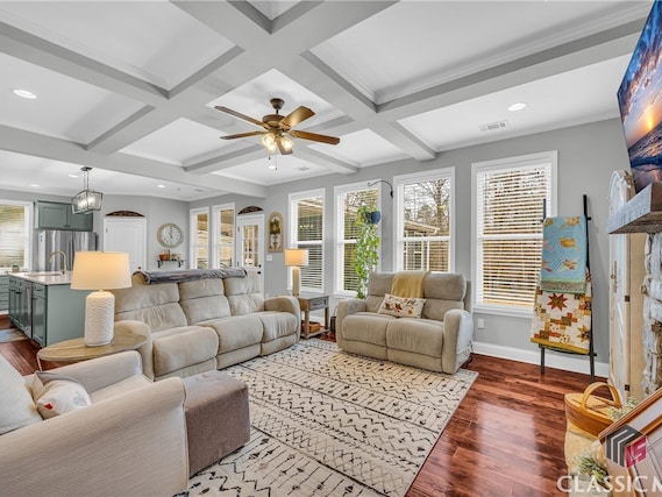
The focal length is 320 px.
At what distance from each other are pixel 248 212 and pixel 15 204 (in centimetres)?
484

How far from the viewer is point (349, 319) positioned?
387 cm

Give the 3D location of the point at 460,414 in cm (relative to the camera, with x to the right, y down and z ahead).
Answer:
(100, 128, 251)

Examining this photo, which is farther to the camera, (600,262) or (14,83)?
(600,262)

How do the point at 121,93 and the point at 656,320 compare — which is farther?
the point at 121,93

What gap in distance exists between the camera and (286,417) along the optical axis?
2.43 metres

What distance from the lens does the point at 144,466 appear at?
4.72 ft

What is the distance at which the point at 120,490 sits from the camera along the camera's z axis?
1350 millimetres

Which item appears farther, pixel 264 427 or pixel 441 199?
pixel 441 199

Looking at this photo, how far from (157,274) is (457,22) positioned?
11.5 feet

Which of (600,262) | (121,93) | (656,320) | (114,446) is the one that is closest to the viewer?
(114,446)

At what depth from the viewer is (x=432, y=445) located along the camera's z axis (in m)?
2.10

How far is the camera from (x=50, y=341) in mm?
4082

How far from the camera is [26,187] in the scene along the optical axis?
258 inches

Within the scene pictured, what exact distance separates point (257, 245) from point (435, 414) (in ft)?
16.3

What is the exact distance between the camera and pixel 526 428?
2308 millimetres

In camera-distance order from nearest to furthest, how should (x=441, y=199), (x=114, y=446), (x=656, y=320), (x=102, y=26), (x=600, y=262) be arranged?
(x=114, y=446) → (x=656, y=320) → (x=102, y=26) → (x=600, y=262) → (x=441, y=199)

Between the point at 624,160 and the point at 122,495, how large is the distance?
4.60 metres

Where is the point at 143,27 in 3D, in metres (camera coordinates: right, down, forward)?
(-1.17, -1.38, 2.02)

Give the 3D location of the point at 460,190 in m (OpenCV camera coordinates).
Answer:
(1.66, -0.75, 4.18)

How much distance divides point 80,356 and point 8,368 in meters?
0.82

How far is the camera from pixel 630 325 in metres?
2.01

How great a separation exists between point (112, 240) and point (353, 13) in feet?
24.5
